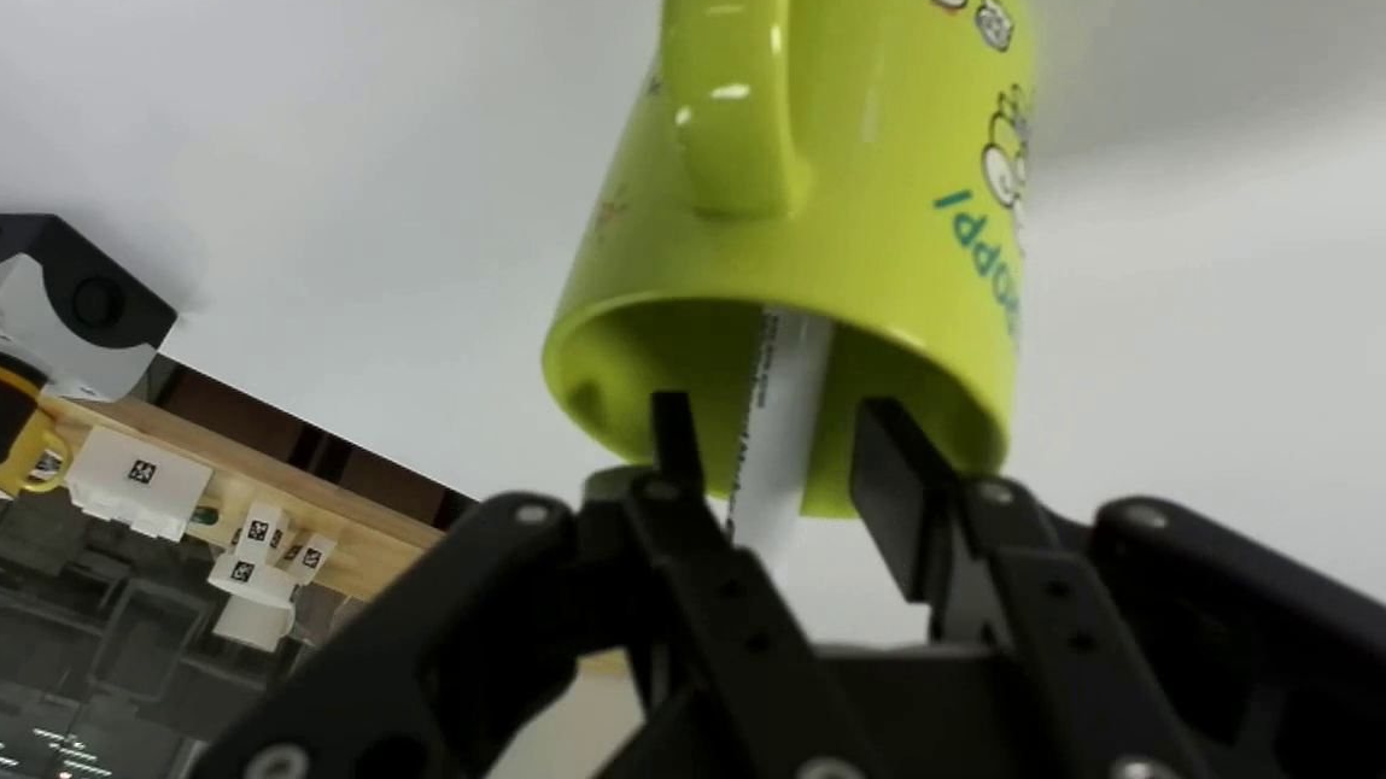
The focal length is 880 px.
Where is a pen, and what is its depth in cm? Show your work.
Location: (785, 405)
Edge pixels: (742, 434), (810, 448)
Span in pixels = √((810 - 742)² + (448 - 434)²) = 69 px
Actual span ≈ 1.4 cm
Distance = focal length × actual span / span in pixels = 880 × 1.4 / 69 = 17.9 cm
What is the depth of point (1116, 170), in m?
0.21
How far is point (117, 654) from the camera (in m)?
4.69
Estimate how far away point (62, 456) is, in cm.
95.9
